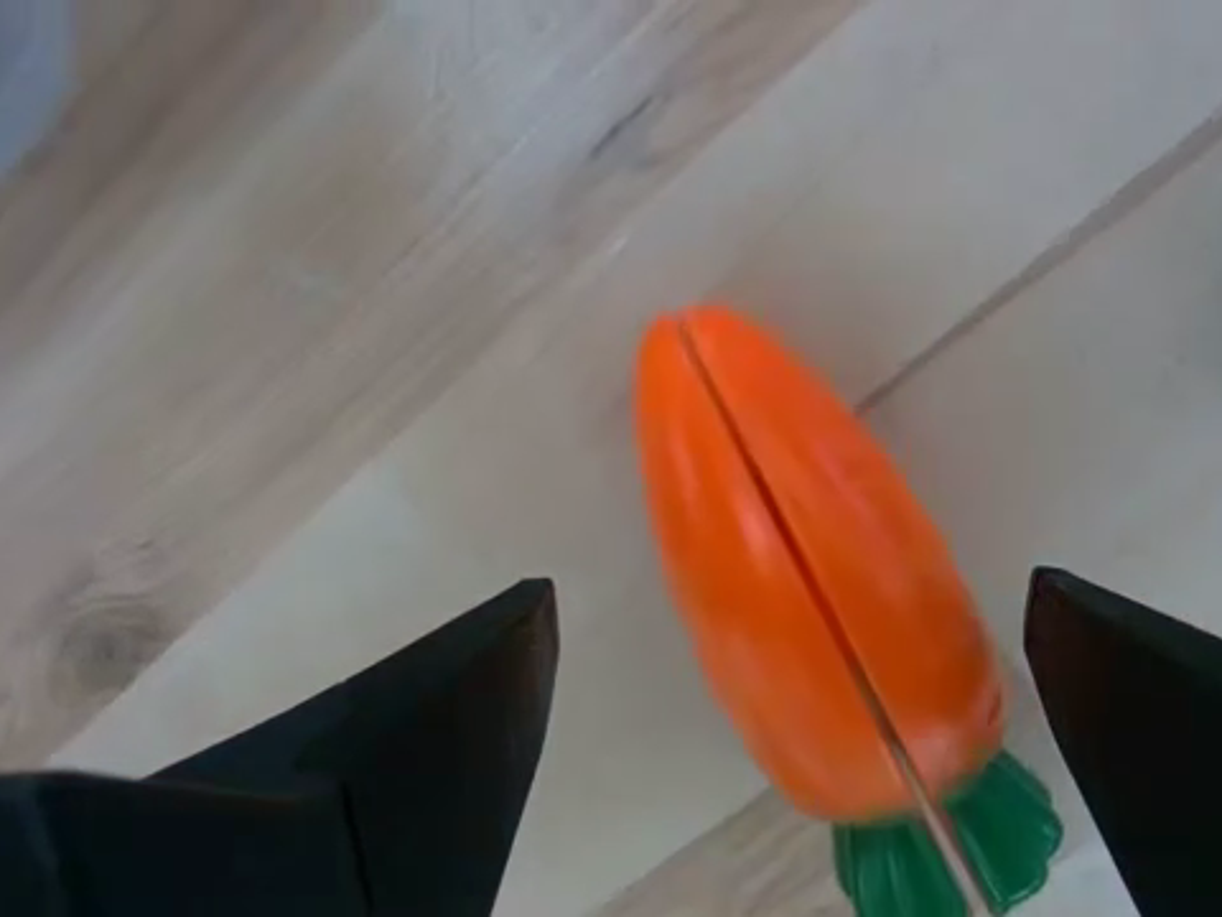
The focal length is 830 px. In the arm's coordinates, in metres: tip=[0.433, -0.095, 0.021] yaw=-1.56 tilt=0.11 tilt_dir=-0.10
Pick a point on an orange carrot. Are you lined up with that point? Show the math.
Orange carrot: pixel (805, 587)
Going straight down, the gripper lands at: (787, 611)
Offset right in the picture ≈ 0.001 m
Offset up in the picture ≈ 0.007 m
Picture right, in the arm's axes = (cos(yaw), sin(yaw)) = (cos(-1.56), sin(-1.56)) = (0.011, -1.000)
Picture up, in the arm's axes = (-sin(yaw), cos(yaw)) = (1.000, 0.011)
Move = offset right · picture right + offset up · picture up = 0.001 · (0.011, -1.000) + 0.007 · (1.000, 0.011) = (0.007, -0.001) m
Target = tip + move = (0.433, -0.095) + (0.007, -0.001) = (0.440, -0.096) m
Distance to move = √(0.007² + (-0.001)²) = 0.007 m
Lined up (within 0.02 m)? 0.007 < 0.02, so yes
